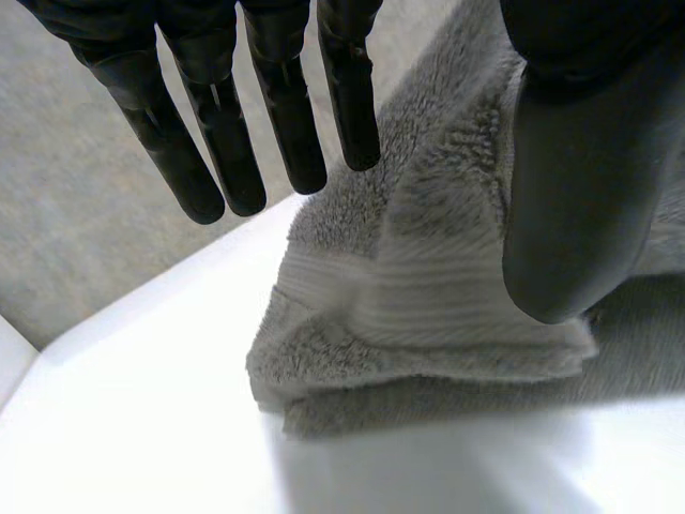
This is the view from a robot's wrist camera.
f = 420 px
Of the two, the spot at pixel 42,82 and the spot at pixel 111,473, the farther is the spot at pixel 42,82.
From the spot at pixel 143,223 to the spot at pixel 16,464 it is 367mm.
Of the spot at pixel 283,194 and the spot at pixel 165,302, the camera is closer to the spot at pixel 165,302.
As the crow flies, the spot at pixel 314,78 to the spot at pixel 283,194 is 194mm.
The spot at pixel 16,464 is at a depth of 376mm.
